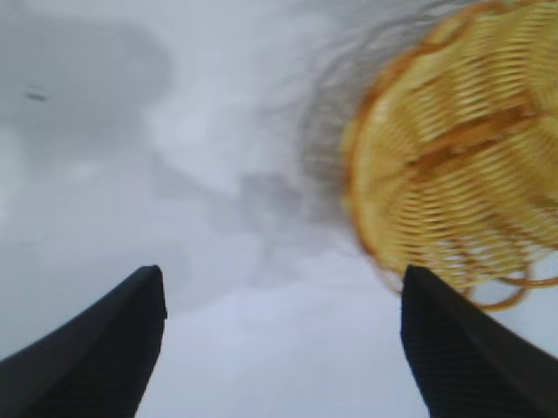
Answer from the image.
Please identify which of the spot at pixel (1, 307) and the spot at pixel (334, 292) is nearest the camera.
the spot at pixel (1, 307)
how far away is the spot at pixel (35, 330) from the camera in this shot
197 mm
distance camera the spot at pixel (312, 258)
230 mm
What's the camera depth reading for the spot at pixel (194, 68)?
193 mm
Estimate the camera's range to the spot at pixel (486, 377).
80 mm
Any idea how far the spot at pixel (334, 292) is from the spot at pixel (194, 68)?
131 mm
